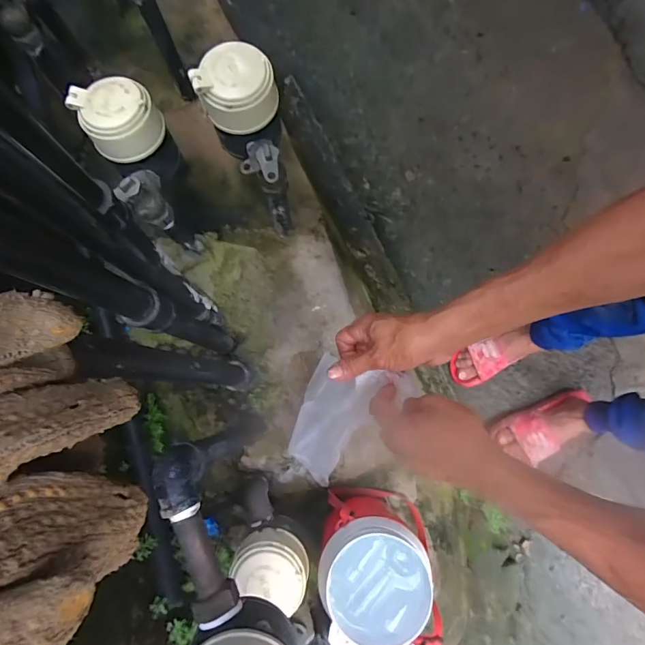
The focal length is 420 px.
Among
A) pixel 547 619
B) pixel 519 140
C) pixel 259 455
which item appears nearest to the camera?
pixel 259 455

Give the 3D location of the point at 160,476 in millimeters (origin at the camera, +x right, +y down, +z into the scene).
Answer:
(-119, 113, 309)

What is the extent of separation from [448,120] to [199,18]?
67.3 cm

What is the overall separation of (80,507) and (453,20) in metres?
1.533

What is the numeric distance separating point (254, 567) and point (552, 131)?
123.5 centimetres

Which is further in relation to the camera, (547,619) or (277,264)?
(547,619)

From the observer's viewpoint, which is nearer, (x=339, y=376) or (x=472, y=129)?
(x=339, y=376)

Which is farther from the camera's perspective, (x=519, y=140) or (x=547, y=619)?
(x=519, y=140)

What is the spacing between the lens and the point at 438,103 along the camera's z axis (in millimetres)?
1148

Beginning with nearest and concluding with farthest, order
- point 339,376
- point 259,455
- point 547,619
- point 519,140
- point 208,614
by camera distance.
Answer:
point 208,614
point 339,376
point 259,455
point 547,619
point 519,140

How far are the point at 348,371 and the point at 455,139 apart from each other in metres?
0.931

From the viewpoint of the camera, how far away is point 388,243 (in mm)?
1024

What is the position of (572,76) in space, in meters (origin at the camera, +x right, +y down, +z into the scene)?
(0.697, -0.688, 1.175)

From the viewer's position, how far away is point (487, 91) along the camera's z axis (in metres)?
1.162

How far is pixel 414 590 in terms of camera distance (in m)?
0.447

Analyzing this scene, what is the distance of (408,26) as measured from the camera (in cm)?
123.1

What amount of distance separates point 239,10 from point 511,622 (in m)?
1.623

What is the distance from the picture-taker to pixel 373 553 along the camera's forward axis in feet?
1.504

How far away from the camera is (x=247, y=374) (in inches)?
21.33

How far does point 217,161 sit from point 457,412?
0.583m

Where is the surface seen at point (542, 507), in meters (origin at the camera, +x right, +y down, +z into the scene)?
(0.157, 0.132, 0.300)

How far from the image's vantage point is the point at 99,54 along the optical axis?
0.763 meters

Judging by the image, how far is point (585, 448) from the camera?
3.034ft
